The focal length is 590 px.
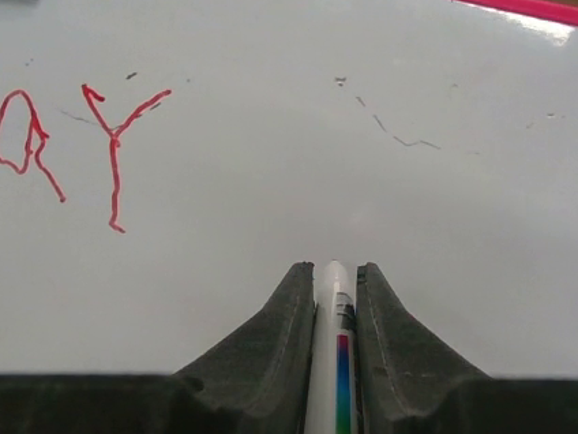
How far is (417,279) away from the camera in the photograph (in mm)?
202

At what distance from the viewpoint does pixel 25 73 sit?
0.218m

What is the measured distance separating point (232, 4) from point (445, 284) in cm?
11.9

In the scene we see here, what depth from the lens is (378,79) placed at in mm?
194

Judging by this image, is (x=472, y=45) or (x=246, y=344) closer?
(x=246, y=344)

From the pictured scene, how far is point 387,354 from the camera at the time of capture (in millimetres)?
87

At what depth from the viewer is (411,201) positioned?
0.651 feet

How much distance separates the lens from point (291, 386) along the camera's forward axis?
81mm

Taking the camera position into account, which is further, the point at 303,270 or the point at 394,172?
the point at 394,172

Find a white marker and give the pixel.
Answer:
(330, 414)

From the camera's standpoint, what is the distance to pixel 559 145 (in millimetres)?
188

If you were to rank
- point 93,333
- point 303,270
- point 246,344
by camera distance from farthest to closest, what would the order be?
point 93,333 → point 303,270 → point 246,344

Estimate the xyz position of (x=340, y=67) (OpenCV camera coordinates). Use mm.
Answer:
(17, -50, 195)

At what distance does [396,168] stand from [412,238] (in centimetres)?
2.5

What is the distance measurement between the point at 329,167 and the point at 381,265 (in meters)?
0.038

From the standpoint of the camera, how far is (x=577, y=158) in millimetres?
187

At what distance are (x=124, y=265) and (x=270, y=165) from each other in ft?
0.216

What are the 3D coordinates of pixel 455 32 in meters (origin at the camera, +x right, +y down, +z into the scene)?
(0.055, -0.060, 0.187)
